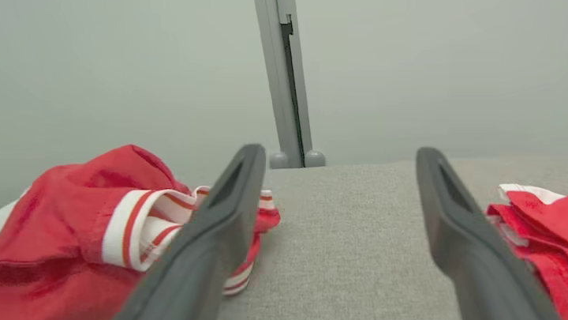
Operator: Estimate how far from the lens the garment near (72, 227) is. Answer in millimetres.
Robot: Measured from the camera, the garment near (72, 227) is 205 millimetres away.
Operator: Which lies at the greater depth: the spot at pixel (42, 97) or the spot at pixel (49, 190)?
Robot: Comparing how far the spot at pixel (42, 97) and the spot at pixel (49, 190) are from the camera, the farther is the spot at pixel (42, 97).
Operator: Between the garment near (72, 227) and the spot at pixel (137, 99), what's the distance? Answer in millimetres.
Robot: The distance of the garment near (72, 227) from the spot at pixel (137, 99) is about 598 millimetres.
